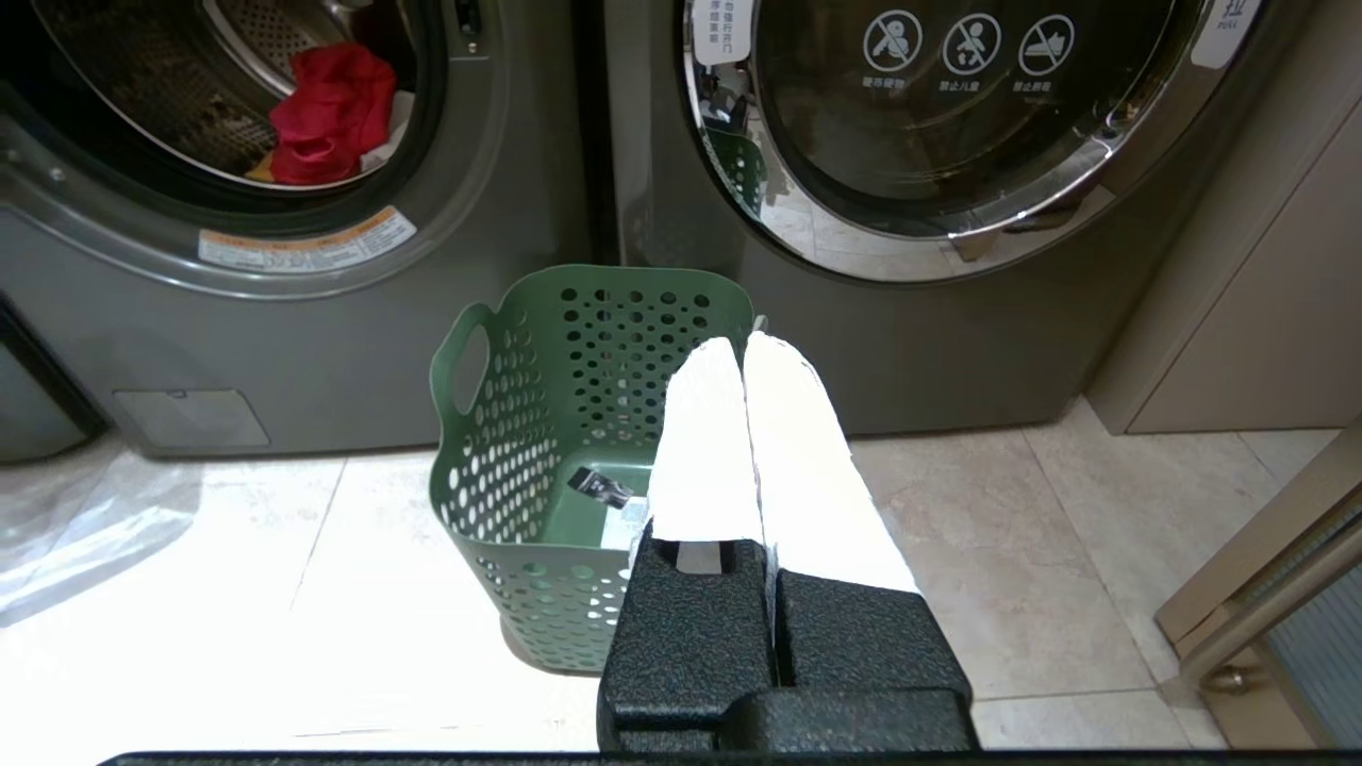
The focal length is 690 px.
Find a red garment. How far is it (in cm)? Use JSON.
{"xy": [328, 118], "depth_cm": 81.3}
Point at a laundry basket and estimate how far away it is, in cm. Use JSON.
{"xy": [593, 328], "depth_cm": 85.6}
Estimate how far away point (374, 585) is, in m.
0.848
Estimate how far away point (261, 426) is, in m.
0.930
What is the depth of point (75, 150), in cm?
68.8
